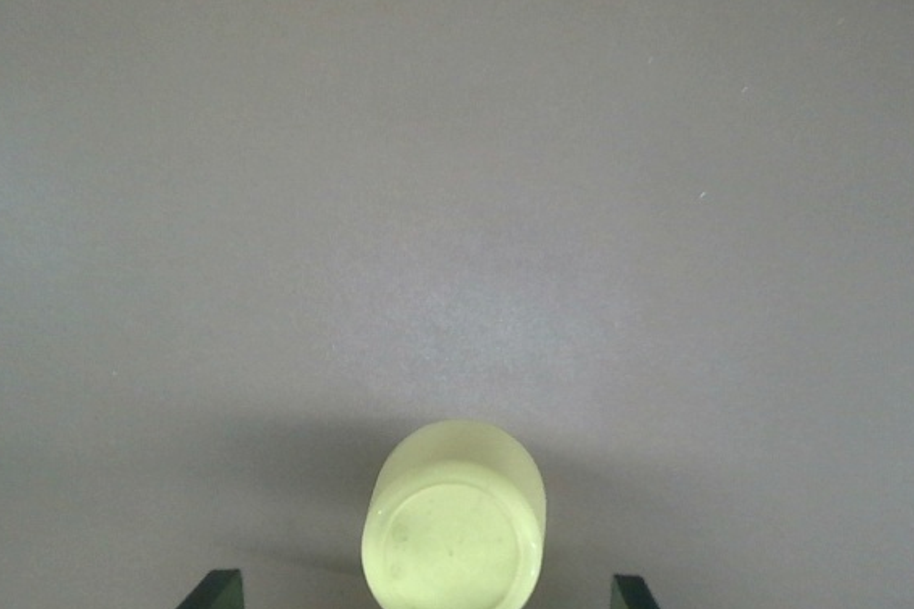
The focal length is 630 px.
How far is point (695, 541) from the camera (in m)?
0.274
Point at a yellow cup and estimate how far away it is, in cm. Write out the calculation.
Position in the image: (456, 546)
Edges: (366, 518), (543, 544)
Apparent size = √((543 - 366)² + (544 - 518)²) = 179 px
True size ≈ 5.6 cm
Distance from the camera = focal length · true size / apparent size = 630 · 5.6 / 179 = 19.7 cm
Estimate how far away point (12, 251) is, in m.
0.281
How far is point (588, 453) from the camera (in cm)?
27.6
